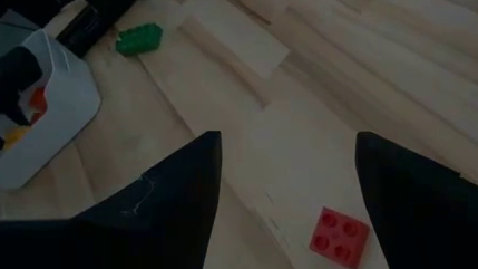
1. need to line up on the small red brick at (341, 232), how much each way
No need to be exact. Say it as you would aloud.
Right by forty-eight millimetres, down by one hundred thirty-one millimetres.
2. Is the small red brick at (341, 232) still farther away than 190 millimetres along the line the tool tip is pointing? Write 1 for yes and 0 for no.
0
